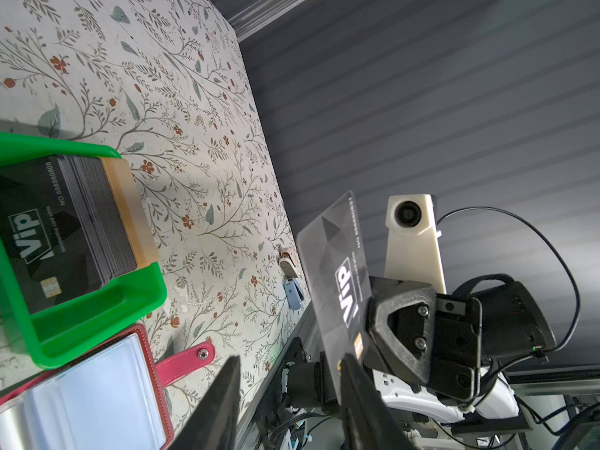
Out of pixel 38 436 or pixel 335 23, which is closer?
pixel 38 436

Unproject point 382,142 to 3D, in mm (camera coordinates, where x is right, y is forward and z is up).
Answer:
(205, 641, 193)

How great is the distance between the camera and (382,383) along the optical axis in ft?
1.268

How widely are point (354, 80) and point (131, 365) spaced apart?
68.9cm

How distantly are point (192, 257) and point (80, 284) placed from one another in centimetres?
15.5

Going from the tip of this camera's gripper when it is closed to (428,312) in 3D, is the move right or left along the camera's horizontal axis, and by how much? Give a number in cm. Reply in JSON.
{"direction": "right", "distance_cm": 9.8}

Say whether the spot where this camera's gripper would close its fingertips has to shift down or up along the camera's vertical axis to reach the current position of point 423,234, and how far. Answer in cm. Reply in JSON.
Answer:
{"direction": "up", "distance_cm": 4.4}

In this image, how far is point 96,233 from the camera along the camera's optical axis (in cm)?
16.9

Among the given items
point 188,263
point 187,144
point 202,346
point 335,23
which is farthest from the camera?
point 335,23

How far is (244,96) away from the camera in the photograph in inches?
23.98

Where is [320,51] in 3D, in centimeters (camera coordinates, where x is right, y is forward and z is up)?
(5.1, 65.9, 42.1)

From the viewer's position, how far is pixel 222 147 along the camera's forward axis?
0.450 m

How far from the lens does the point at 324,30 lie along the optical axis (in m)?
0.651

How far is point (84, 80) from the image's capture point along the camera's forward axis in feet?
0.780

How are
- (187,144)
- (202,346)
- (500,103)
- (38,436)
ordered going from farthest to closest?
(500,103)
(187,144)
(202,346)
(38,436)

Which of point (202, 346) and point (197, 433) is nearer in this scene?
point (197, 433)

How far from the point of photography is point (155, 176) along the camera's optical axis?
0.949 feet

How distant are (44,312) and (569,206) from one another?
0.844 metres

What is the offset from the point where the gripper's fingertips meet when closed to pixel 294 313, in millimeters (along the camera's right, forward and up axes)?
(-8, 465, -132)

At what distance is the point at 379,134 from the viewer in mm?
641

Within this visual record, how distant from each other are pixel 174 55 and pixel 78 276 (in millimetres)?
360

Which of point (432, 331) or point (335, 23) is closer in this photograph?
point (432, 331)

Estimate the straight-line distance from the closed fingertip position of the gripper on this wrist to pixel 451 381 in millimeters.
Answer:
143

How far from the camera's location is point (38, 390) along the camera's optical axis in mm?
150

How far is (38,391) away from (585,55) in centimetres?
91.9

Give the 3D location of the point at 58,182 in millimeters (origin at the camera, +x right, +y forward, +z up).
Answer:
(-157, 157, 26)

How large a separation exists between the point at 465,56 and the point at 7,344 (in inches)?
32.05
